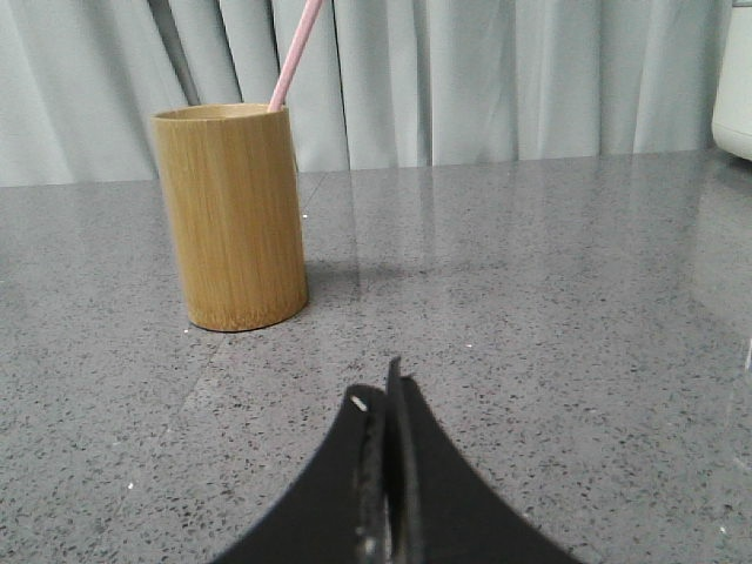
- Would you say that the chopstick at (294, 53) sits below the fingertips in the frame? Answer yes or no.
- No.
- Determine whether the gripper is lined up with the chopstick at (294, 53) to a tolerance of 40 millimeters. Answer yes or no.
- No.
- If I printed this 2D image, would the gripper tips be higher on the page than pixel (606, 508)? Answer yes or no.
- Yes.
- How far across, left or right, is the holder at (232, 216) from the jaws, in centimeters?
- Left: 8.6 centimeters.
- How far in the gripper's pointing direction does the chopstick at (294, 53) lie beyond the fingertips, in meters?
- 0.259 meters.
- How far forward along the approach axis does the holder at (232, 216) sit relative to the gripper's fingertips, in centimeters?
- 22.7 centimeters.
